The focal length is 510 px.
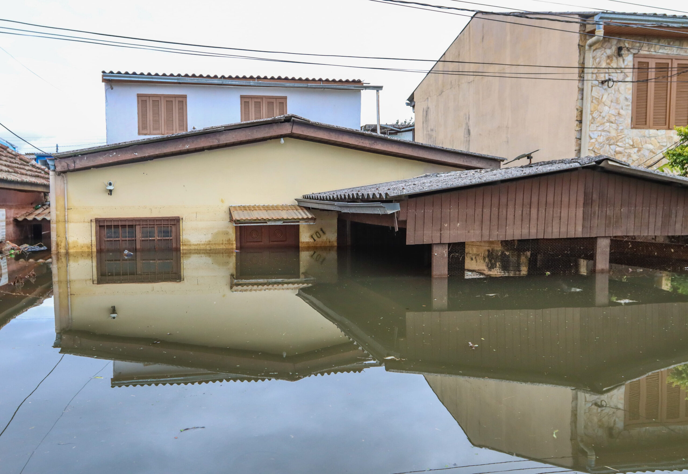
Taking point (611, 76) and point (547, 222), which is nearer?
point (547, 222)

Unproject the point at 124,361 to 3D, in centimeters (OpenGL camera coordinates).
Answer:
(-236, -134, -550)

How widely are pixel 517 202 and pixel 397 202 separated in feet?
8.14

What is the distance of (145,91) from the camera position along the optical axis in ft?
54.4

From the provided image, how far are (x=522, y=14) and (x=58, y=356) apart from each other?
1451 cm

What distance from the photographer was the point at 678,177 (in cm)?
962

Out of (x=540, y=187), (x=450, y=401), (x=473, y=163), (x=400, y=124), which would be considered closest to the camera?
(x=450, y=401)

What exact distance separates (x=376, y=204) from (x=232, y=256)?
5687 millimetres

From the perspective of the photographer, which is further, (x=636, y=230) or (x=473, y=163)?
(x=473, y=163)

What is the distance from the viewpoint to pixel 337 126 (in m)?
14.3

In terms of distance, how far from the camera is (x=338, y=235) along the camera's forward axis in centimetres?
1535

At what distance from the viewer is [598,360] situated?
538 centimetres

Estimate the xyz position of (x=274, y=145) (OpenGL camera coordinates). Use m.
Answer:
(-2.00, 2.62, -14.66)

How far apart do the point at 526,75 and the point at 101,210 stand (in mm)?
12799

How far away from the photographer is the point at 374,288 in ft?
30.5

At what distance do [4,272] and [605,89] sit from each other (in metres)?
14.9

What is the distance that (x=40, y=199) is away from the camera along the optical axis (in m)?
19.4

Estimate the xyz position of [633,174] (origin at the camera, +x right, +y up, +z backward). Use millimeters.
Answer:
(5649, 1211, -9992)

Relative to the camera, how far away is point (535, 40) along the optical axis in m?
14.9

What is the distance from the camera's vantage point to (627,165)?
9.28m

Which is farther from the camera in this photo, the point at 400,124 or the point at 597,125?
the point at 400,124

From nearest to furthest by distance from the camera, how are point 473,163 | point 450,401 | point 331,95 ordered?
point 450,401 < point 473,163 < point 331,95

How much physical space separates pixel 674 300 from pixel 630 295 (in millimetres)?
605
